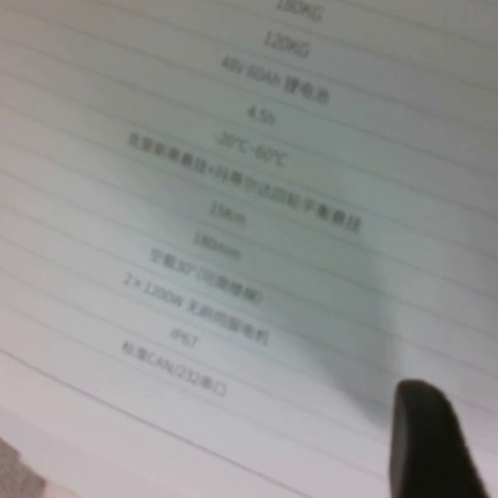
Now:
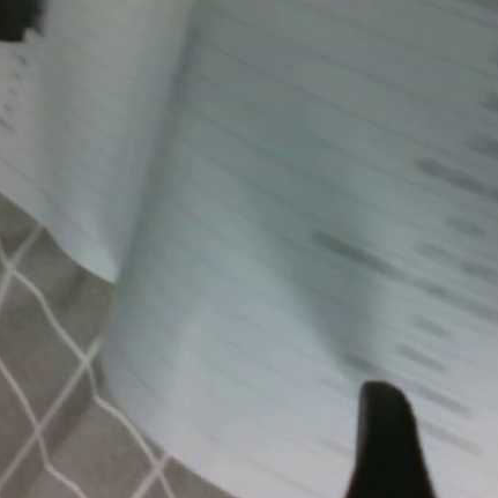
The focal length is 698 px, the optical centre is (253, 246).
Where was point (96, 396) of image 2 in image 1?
out of view
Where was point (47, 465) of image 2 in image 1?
out of view
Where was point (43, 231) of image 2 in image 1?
out of view
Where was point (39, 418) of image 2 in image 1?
out of view
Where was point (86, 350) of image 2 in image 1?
out of view
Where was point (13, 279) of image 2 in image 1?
out of view
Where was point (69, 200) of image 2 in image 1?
out of view
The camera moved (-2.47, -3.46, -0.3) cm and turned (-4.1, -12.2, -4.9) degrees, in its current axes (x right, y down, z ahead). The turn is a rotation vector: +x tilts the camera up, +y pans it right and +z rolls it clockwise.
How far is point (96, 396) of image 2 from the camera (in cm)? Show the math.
Same point in image 1: out of view, so can't triangulate
Estimated depth ≈ 25.0 cm
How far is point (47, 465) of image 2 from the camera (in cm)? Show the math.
Same point in image 1: out of view, so can't triangulate
Estimated depth ≈ 26.8 cm
